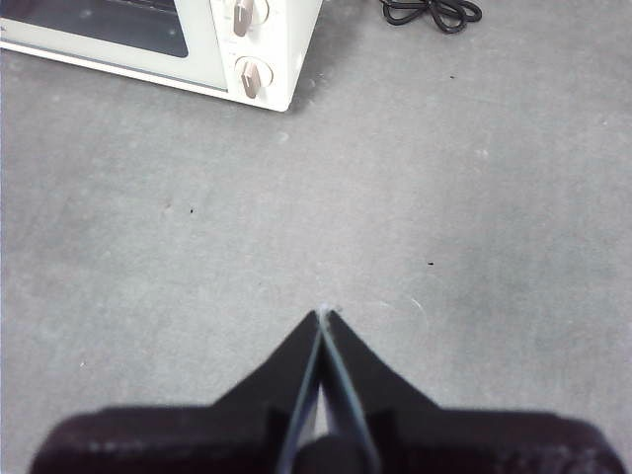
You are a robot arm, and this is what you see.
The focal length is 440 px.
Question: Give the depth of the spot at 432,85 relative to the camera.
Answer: 54.2 cm.

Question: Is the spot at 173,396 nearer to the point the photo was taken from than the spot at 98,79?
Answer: Yes.

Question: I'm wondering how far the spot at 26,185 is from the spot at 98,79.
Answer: 14.5 cm.

